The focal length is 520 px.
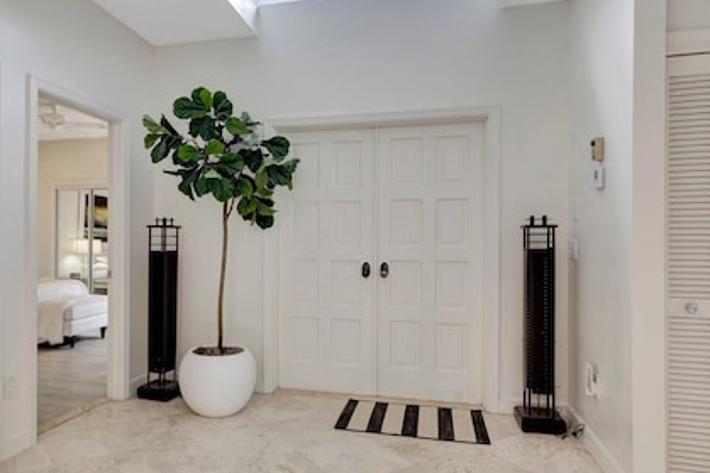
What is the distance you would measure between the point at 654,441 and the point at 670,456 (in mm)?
219

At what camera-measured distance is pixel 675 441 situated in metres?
2.61

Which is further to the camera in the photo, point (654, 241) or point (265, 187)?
point (265, 187)

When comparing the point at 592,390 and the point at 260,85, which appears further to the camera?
the point at 260,85

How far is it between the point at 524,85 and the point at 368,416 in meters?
2.44

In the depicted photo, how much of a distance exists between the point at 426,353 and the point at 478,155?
1.46 m

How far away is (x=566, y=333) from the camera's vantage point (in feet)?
11.6

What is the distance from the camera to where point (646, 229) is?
251 centimetres

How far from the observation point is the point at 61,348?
5411 millimetres

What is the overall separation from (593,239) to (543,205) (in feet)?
1.96

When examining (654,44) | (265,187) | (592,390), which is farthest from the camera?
(265,187)

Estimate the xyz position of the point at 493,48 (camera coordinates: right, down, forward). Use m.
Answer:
(0.92, -1.28, 3.69)

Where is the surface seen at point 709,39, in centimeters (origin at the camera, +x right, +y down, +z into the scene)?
(157, -89, 255)

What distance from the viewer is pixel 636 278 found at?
252 centimetres

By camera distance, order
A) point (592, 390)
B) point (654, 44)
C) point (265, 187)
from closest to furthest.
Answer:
1. point (654, 44)
2. point (592, 390)
3. point (265, 187)

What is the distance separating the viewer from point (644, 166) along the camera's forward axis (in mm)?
2506

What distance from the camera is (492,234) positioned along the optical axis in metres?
3.69

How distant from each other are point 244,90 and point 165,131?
2.72 feet

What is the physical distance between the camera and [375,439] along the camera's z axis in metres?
3.14

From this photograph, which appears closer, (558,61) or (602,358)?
(602,358)

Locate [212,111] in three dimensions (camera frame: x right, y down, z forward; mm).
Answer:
(-961, -840, 3420)

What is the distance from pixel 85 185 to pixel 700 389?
290 inches

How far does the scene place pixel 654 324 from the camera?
8.23 feet
